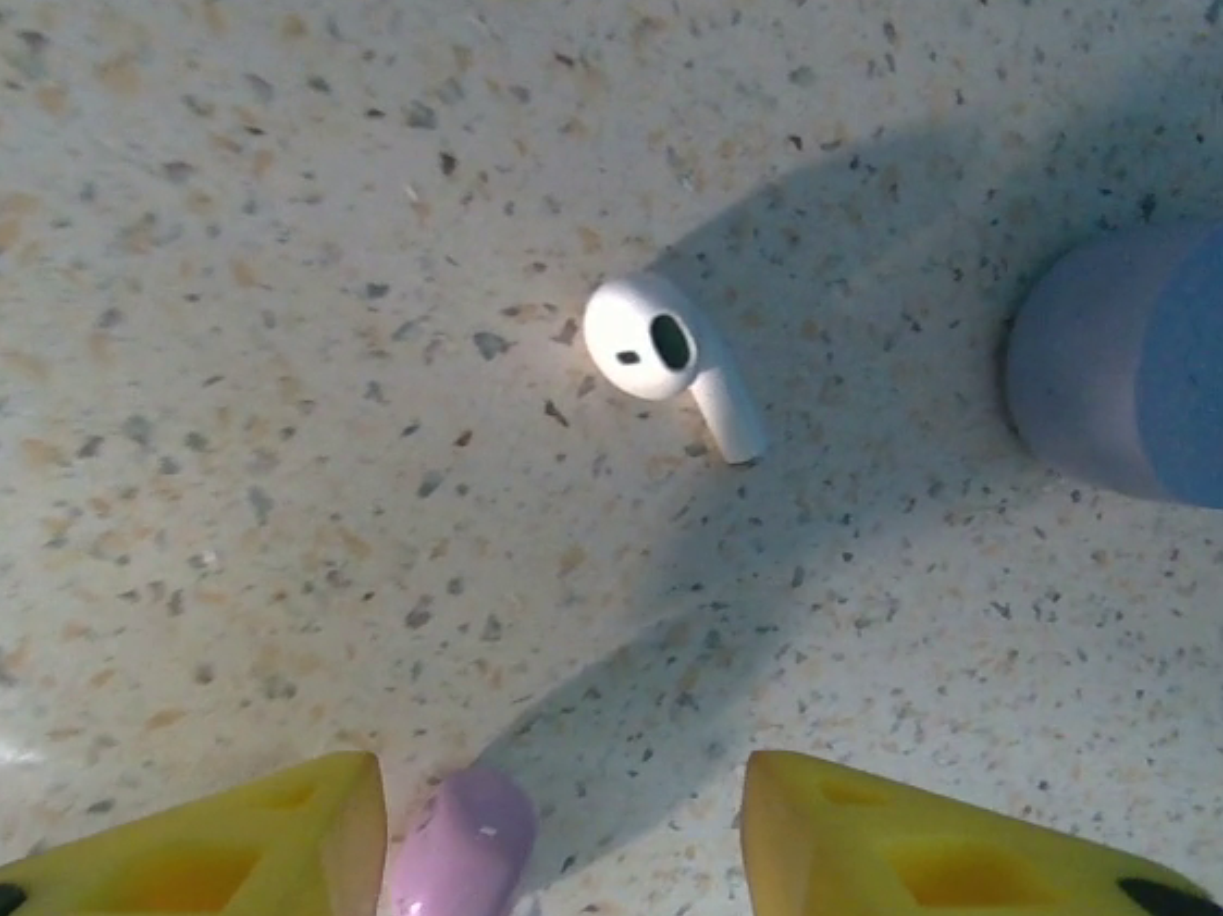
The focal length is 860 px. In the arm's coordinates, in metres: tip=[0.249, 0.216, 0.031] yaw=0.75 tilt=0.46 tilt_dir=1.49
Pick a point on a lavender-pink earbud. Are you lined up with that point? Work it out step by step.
Lavender-pink earbud: pixel (464, 860)
Where the gripper would land: (508, 721)
Offset right in the image ≈ -0.008 m
Offset up in the image ≈ -0.013 m
Image right, in the arm's axes = (cos(yaw), sin(yaw)) = (cos(0.75), sin(0.75)) = (0.732, 0.682)
Image up, in the arm's axes = (-sin(yaw), cos(yaw)) = (-0.682, 0.732)
Move = offset right × image right + offset up × image up = -0.008 × (0.732, 0.682) + (-0.013) × (-0.682, 0.732) = (0.003, -0.015) m
New position = tip + move = (0.249, 0.216) + (0.003, -0.015) = (0.252, 0.201) m
Distance to move = √(0.003² + (-0.015)²) = 0.015 m
Lined up (within 0.02 m)? 0.015 < 0.02, so yes
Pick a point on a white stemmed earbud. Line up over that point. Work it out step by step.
White stemmed earbud: pixel (662, 351)
Where the gripper would land: (508, 721)
Offset right in the image ≈ 0.014 m
Offset up in the image ≈ 0.047 m
Image right, in the arm's axes = (cos(yaw), sin(yaw)) = (cos(0.75), sin(0.75)) = (0.732, 0.682)
Image up, in the arm's axes = (-sin(yaw), cos(yaw)) = (-0.682, 0.732)
Move = offset right × image right + offset up × image up = 0.014 × (0.732, 0.682) + 0.047 × (-0.682, 0.732) = (-0.022, 0.044) m
New position = tip + move = (0.249, 0.216) + (-0.022, 0.044) = (0.227, 0.260) m
Distance to move = √((-0.022)² + 0.044²) = 0.049 m
Lined up before the move (within 0.02 m)? 0.049 ≥ 0.02, so no
